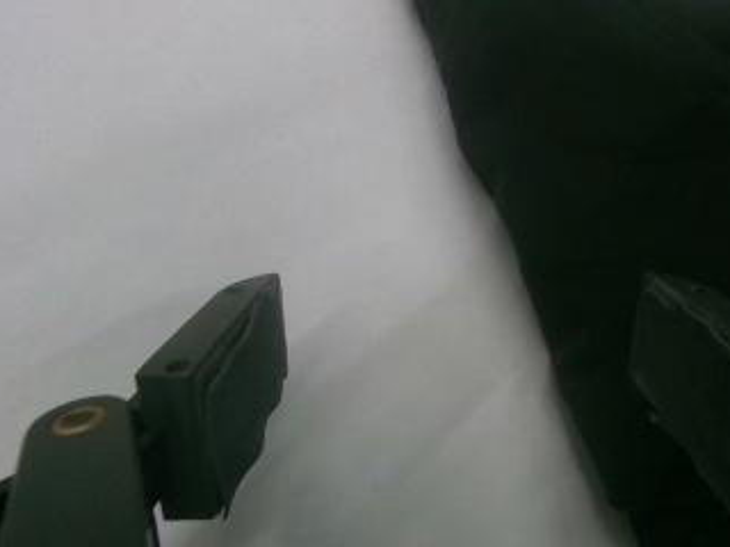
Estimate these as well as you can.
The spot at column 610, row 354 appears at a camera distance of 113mm.
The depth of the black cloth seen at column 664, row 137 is 141mm.
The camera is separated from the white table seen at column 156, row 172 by 141mm.
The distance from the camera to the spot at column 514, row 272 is 136mm.
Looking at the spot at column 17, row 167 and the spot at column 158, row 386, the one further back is the spot at column 17, row 167.
